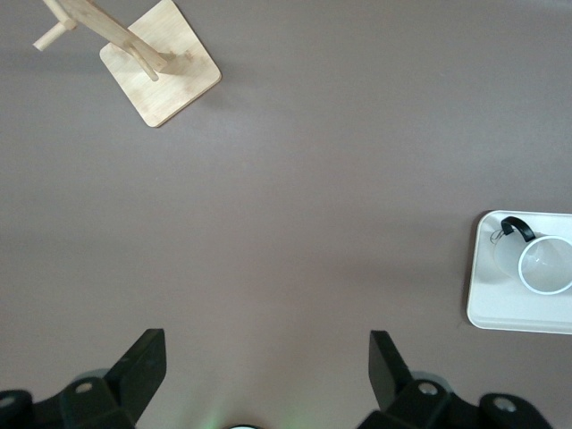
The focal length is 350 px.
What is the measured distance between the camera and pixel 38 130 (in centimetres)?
63.8

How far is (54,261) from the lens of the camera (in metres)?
0.673

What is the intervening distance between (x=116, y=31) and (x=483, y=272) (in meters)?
0.690

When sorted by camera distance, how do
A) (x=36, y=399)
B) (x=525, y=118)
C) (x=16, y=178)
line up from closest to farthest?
(x=525, y=118), (x=16, y=178), (x=36, y=399)

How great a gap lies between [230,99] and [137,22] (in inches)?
8.07

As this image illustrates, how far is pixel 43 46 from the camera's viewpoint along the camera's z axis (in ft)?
1.288

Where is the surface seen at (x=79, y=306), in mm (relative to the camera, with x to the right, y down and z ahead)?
(-417, 175, 683)

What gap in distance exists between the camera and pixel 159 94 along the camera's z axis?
1.999ft

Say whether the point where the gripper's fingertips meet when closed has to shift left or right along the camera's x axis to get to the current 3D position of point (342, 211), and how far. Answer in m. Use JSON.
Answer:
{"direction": "right", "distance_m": 0.108}

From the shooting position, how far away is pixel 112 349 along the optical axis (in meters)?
0.692

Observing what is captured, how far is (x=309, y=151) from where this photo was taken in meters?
0.616

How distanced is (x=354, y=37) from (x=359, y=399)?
670mm

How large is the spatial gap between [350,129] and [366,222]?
0.550 feet

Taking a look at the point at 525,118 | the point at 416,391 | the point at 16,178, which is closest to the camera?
the point at 416,391

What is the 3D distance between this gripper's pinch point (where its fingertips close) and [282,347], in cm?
54.0

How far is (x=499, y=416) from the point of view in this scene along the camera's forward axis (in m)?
0.092

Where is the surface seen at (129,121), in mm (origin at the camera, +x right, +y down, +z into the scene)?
(-291, -177, 627)

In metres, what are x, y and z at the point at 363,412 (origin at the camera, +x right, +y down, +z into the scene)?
(0.148, 0.385, 0.682)

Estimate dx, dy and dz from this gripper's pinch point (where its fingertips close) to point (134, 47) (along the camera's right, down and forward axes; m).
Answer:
(-0.202, -0.297, 0.308)

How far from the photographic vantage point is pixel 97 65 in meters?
0.616

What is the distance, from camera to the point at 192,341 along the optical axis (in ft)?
2.231

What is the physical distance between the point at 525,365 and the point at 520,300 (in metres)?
0.131

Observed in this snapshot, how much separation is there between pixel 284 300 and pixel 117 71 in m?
0.512

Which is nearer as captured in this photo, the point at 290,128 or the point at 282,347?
the point at 290,128

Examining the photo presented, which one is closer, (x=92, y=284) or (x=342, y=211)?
(x=342, y=211)

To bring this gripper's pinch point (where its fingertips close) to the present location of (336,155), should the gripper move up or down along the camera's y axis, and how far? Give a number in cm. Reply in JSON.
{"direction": "up", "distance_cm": 17.4}

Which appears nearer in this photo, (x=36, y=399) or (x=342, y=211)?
(x=342, y=211)
